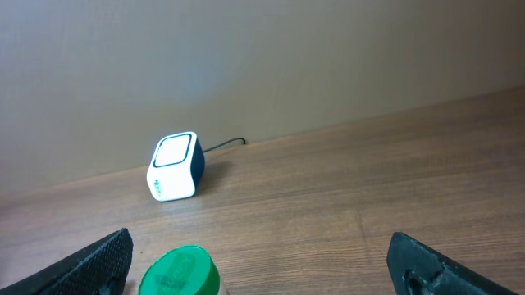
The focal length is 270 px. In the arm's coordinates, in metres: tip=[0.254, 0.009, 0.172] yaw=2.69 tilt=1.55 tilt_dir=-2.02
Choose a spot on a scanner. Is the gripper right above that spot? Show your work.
Scanner: at (175, 167)
Where the gripper would land: below the picture
Error right in the picture ≈ -0.195 m
Error up in the picture ≈ 0.352 m
Picture right, in the arm's axes = (cos(yaw), sin(yaw)) = (cos(2.69), sin(2.69)) = (-0.900, 0.436)
Picture up, in the arm's axes = (-sin(yaw), cos(yaw)) = (-0.436, -0.900)
Move = error right × picture right + error up × picture up = -0.195 × (-0.900, 0.436) + 0.352 × (-0.436, -0.900) = (0.022, -0.402) m
Goal = tip + move = (0.254, 0.009) + (0.022, -0.402) = (0.276, -0.393) m
Length of the move = √(0.022² + (-0.402)²) = 0.403 m
Lined up (within 0.02 m)? 0.403 ≥ 0.02, so no
